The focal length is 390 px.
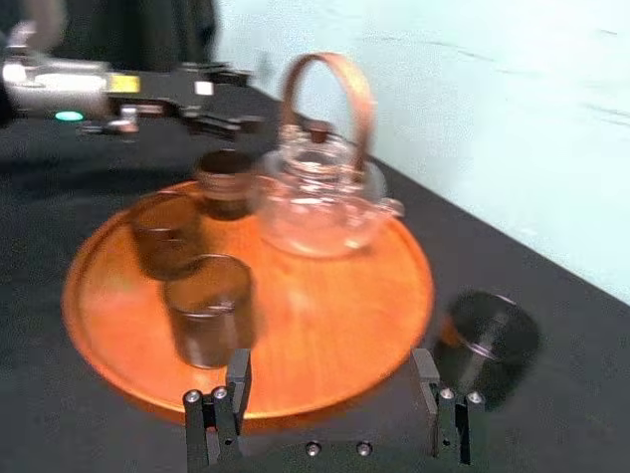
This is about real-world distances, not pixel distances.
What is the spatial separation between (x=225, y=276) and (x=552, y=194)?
0.352 meters

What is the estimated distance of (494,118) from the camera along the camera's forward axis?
1.480 ft

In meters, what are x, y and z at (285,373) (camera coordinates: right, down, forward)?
(-0.022, 0.104, 0.293)

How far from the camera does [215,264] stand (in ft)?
1.011

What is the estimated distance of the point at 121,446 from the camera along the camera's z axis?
24.6 centimetres

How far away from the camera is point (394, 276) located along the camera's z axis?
1.275ft

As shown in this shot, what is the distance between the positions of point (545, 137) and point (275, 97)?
603 mm

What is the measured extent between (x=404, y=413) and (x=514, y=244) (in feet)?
0.866

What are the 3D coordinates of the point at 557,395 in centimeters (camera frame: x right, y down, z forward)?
(18.4, 12.1, 29.1)

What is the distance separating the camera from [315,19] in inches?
26.39

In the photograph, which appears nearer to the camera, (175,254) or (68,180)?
(175,254)

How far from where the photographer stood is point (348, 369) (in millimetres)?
298

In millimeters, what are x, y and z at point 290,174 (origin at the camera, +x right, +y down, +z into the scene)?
(-24, -60, 386)

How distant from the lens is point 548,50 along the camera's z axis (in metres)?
0.380

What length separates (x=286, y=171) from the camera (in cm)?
39.1

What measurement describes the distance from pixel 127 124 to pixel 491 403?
0.404m

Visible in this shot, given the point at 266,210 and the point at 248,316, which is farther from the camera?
the point at 266,210

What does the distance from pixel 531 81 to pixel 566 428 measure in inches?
12.88

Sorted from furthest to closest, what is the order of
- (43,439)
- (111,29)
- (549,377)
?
1. (111,29)
2. (549,377)
3. (43,439)

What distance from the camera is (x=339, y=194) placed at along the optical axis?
36.6cm

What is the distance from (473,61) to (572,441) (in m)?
0.392

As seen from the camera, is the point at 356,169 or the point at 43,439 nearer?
the point at 43,439

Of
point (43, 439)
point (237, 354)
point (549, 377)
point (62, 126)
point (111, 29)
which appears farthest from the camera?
point (111, 29)
